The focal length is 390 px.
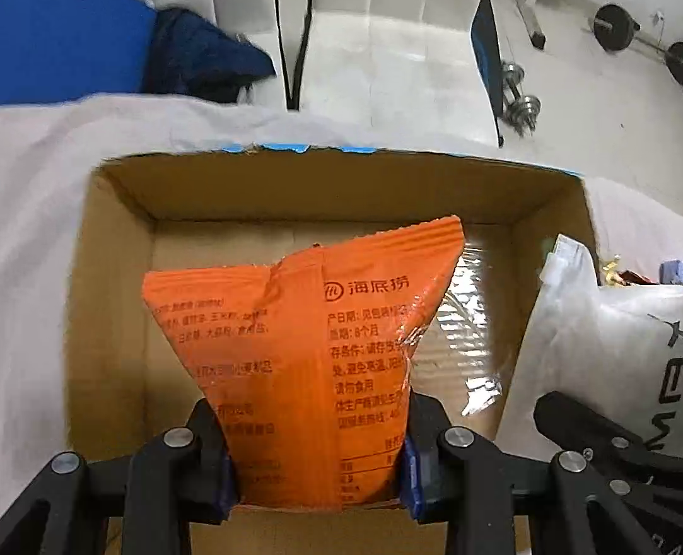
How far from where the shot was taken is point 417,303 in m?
0.08

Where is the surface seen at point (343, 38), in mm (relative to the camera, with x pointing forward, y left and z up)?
(719, -11, 516)

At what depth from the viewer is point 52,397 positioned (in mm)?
231

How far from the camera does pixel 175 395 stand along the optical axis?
0.840 ft

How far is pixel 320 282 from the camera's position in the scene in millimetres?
80

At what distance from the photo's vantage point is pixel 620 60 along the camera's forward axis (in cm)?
149.0

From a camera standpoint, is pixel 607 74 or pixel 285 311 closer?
pixel 285 311

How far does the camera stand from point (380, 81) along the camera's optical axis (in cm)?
70.4

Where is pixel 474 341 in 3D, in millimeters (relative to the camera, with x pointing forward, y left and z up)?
(291, -106, -51)

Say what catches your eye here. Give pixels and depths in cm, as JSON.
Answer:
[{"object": "crinkly orange packet", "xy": [306, 357], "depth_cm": 7.5}, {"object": "open cardboard box", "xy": [111, 313], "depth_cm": 20.9}]

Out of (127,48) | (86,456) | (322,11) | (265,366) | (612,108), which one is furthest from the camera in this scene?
(612,108)

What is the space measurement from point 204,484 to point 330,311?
45mm

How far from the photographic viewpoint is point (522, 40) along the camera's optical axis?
4.488 feet

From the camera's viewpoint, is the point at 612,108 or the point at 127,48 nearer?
the point at 127,48

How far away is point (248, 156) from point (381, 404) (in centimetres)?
15.5

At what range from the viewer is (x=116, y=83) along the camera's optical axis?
50.5 centimetres

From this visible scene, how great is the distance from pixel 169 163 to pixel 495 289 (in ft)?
0.85

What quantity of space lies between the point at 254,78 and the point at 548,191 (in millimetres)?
604
